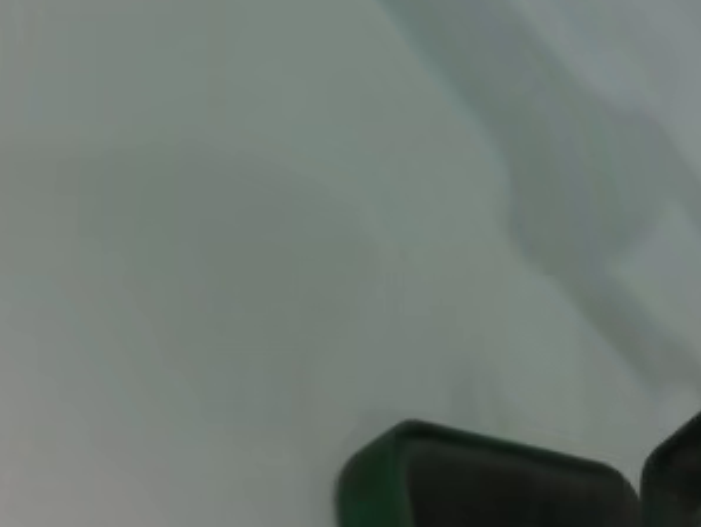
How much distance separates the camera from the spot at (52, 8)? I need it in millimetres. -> approximately 275 millimetres
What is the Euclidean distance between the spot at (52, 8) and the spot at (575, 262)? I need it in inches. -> approximately 6 inches
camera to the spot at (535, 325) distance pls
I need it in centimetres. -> approximately 32 centimetres
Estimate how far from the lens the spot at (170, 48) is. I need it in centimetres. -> approximately 29 centimetres
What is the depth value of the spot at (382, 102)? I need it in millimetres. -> approximately 328 millimetres
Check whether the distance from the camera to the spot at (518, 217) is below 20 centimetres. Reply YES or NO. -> NO
